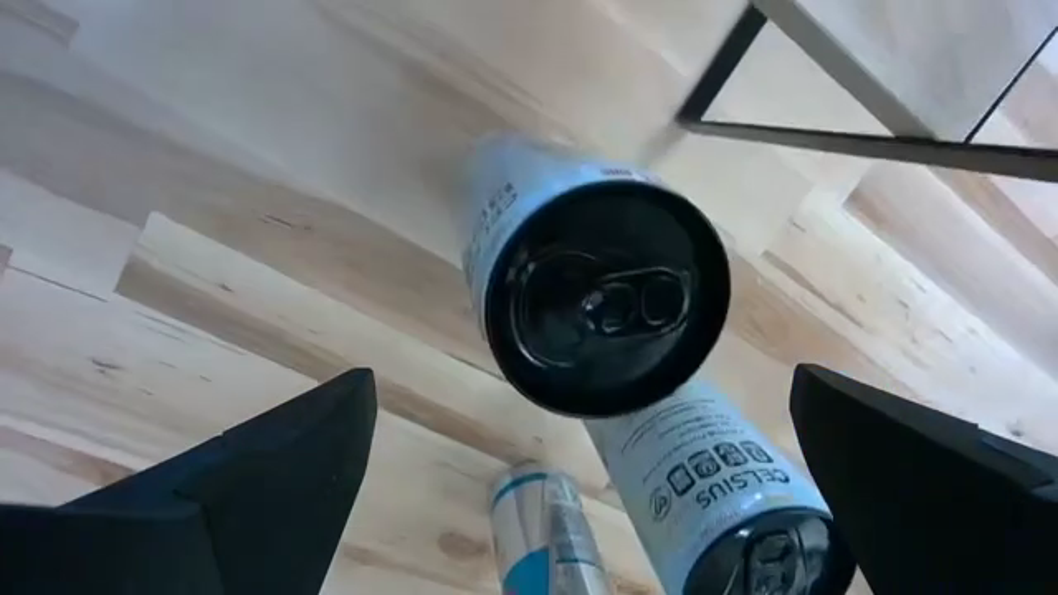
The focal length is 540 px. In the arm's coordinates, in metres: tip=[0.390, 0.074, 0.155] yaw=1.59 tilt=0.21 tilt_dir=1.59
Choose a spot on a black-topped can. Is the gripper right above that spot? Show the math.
Black-topped can: at (597, 271)
Spot straight below the gripper: (566, 368)
Error right in the picture ~ 0.006 m
Error up in the picture ~ 0.022 m
Picture right, in the arm's axes = (cos(yaw), sin(yaw)) = (cos(1.59), sin(1.59)) = (-0.019, 1.000)
Picture up, in the arm's axes = (-sin(yaw), cos(yaw)) = (-1.000, -0.019)
Move = error right * picture right + error up * picture up = 0.006 * (-0.019, 1.000) + 0.022 * (-1.000, -0.019) = (-0.022, 0.006) m
Goal = tip + move = (0.390, 0.074) + (-0.022, 0.006) = (0.368, 0.080) m
Length of the move = sqrt((-0.022)**2 + 0.006**2) = 0.023 m
Lined up (within 0.02 m)? 0.023 >= 0.02, so no
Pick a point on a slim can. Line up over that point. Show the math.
Slim can: at (549, 562)
Spot straight below the gripper: (566, 368)
Error right in the picture ~ 0.015 m, ignoring height (the point only appears left of the landing spot because of the viewpoint)
Error up in the picture ~ -0.142 m
Picture right, in the arm's axes = (cos(yaw), sin(yaw)) = (cos(1.59), sin(1.59)) = (-0.019, 1.000)
Picture up, in the arm's axes = (-sin(yaw), cos(yaw)) = (-1.000, -0.019)
Move = error right * picture right + error up * picture up = 0.015 * (-0.019, 1.000) + (-0.142) * (-1.000, -0.019) = (0.142, 0.018) m
Goal = tip + move = (0.390, 0.074) + (0.142, 0.018) = (0.532, 0.092) m
Length of the move = sqrt(0.142**2 + 0.018**2) = 0.143 m
Already lined up (within 0.02 m)? 0.143 >= 0.02, so no
